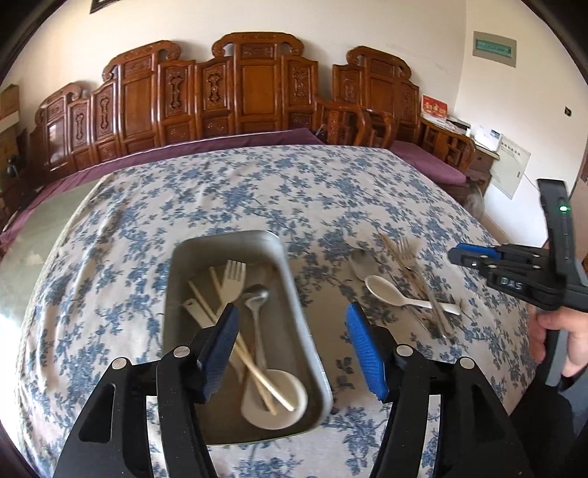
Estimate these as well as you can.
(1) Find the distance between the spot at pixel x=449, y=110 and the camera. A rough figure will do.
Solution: about 53 inches
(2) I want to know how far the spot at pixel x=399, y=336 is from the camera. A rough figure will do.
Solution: about 9 inches
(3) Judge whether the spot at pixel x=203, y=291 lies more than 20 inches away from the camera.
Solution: nope
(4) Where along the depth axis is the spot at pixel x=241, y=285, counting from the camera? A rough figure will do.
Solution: about 10 inches
